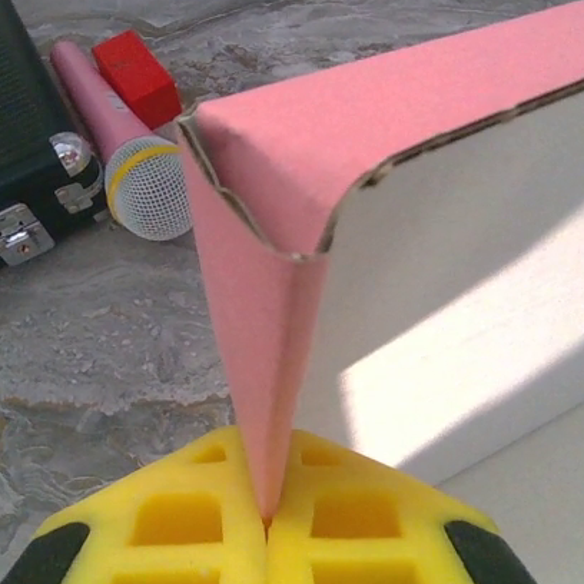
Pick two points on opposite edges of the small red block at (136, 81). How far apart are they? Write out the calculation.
True size ≈ 3.2 cm
Edges: (119, 95), (159, 63)
Size in pixels = √((159 - 119)² + (95 - 63)²) = 51 px
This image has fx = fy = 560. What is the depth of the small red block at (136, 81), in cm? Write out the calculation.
Depth = focal length · true size / size in pixels = 560 · 3.2 / 51 = 35.1 cm
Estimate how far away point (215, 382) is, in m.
0.272
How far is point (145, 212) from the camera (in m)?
0.283
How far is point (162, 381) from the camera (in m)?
0.275
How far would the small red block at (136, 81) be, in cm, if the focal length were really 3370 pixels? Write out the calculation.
Depth = focal length · true size / size in pixels = 3370 · 3.2 / 51 = 211.5 cm
